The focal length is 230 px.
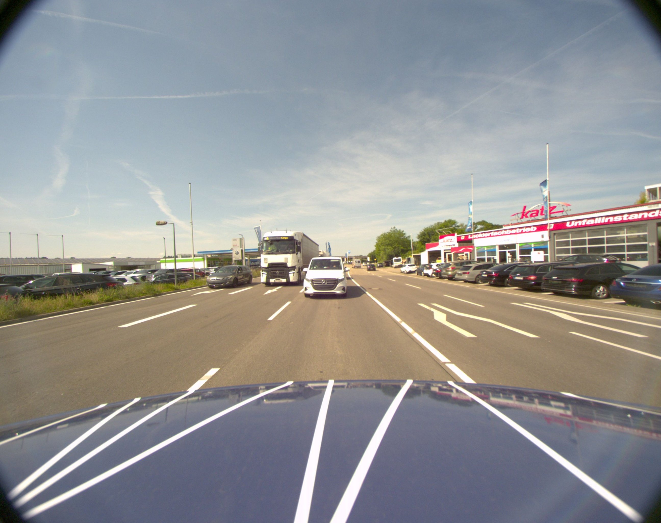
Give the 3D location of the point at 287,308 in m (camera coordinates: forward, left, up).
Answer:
(8.61, 1.65, -1.65)

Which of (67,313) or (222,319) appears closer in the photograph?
(222,319)

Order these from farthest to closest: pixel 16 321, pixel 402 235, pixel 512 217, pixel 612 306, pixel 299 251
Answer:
pixel 402 235
pixel 512 217
pixel 299 251
pixel 612 306
pixel 16 321

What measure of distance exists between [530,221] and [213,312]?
3578cm

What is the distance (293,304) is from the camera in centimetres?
962

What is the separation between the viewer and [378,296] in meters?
10.8

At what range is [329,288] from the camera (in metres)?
10.00

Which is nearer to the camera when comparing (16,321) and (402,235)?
(16,321)

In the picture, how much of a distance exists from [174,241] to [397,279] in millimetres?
17541

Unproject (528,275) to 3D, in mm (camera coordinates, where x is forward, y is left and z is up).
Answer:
(11877, -10069, -591)

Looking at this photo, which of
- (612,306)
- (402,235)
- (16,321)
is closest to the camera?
(16,321)

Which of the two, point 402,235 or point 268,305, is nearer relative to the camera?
point 268,305

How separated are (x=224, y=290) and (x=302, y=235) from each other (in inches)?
273

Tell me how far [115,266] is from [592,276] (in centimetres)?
6679

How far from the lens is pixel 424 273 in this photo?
26031 millimetres

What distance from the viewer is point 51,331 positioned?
6.22 meters

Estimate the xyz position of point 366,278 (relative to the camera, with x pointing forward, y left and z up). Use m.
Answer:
(22.27, -3.36, -1.41)

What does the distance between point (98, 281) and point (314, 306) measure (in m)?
10.1

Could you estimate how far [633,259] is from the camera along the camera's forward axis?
1780 centimetres

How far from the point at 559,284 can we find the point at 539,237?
16.8 meters

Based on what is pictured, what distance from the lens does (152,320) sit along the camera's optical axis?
7245 mm

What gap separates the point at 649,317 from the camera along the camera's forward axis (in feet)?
21.9

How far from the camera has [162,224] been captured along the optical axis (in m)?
14.1
